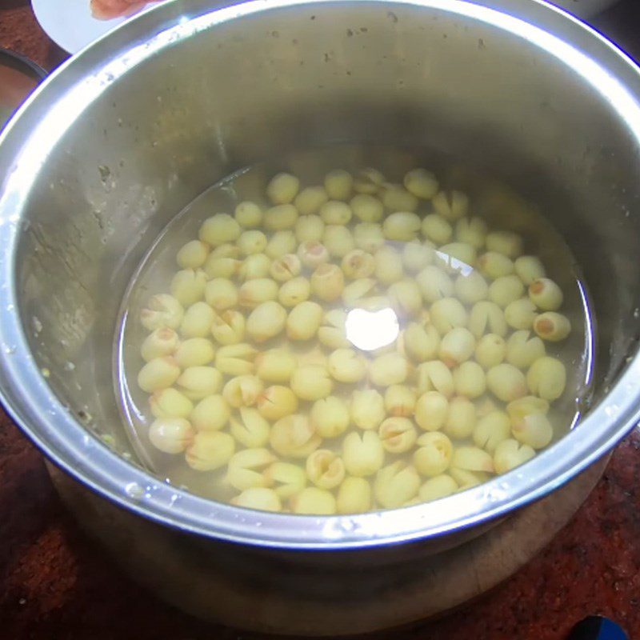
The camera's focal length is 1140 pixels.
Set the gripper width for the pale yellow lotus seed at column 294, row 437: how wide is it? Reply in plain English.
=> roughly 14 mm
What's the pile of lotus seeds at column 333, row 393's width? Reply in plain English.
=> Just about 149 mm.
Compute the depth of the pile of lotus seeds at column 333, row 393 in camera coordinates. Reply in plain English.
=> Roughly 393 mm.
